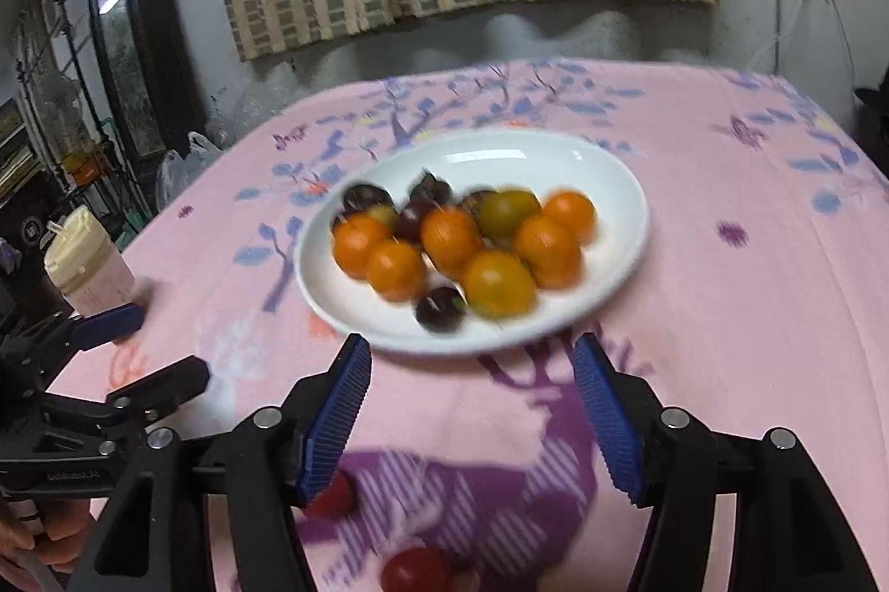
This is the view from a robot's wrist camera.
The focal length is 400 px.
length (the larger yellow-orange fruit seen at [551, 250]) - 1.9 inches
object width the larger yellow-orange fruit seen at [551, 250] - 1.3 inches
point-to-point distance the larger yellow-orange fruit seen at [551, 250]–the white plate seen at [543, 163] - 5.8 inches
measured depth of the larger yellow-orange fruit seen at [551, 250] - 8.5 inches
